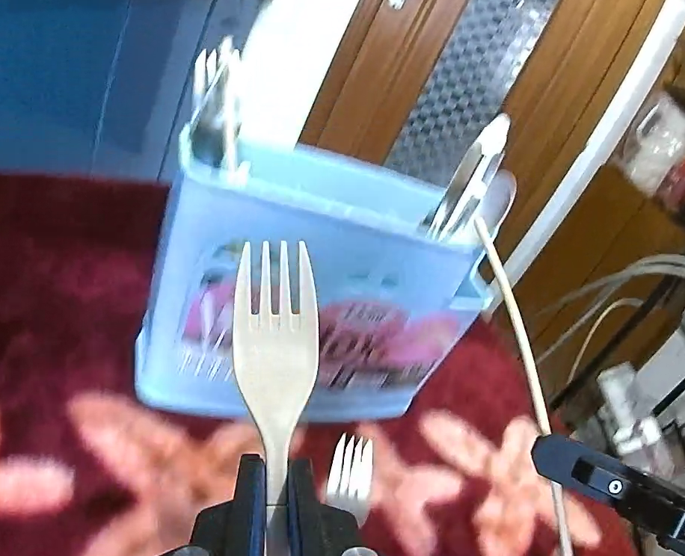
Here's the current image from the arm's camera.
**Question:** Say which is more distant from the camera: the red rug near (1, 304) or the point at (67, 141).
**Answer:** The point at (67, 141).

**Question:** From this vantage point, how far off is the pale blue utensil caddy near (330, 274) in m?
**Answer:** ~0.213 meters.

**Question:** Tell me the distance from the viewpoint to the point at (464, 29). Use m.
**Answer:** ~1.353 meters.

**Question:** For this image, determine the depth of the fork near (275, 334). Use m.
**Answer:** ~0.148 meters.

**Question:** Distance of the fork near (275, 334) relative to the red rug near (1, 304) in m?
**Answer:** ~0.219 meters.

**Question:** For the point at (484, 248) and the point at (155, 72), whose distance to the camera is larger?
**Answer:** The point at (155, 72).

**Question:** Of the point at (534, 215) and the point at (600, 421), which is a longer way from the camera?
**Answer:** The point at (534, 215).

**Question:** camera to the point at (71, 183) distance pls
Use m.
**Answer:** ~0.384 meters.

